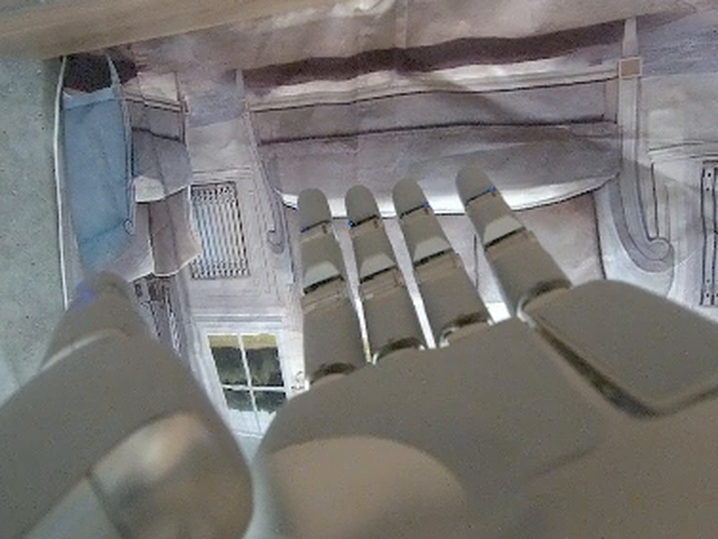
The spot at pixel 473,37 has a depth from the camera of 59.6 cm.
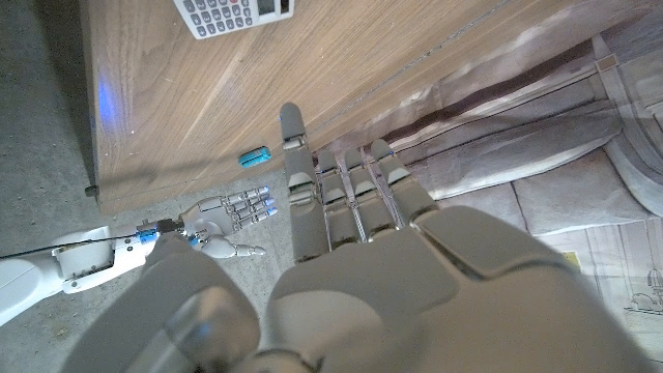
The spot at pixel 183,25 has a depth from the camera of 18.4 cm.
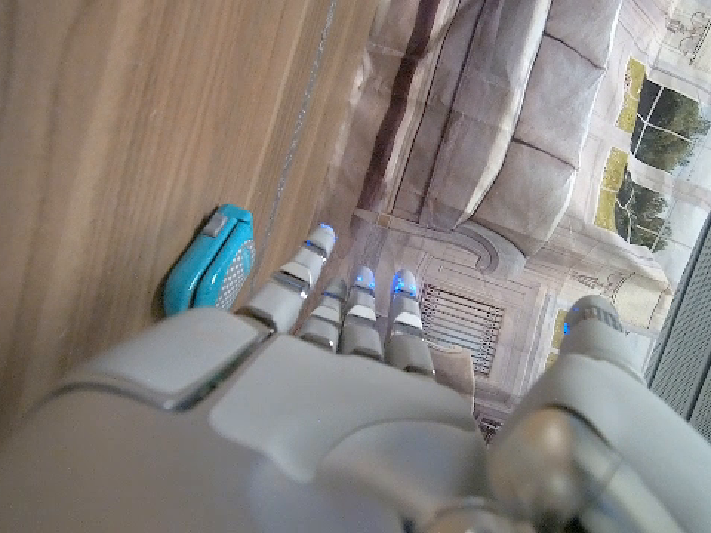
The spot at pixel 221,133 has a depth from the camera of 24.2 cm.
